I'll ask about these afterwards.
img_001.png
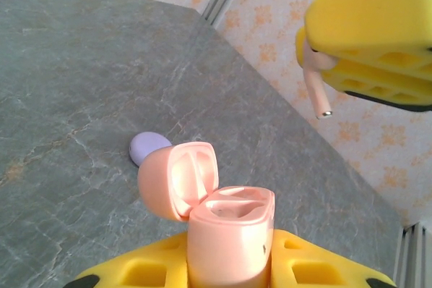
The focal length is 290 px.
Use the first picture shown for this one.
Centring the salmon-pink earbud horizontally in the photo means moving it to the left.
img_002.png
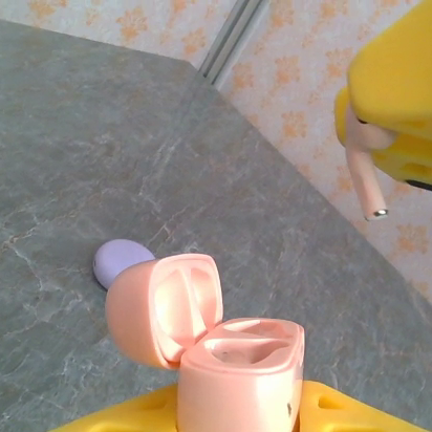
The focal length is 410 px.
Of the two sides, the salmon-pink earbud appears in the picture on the right.
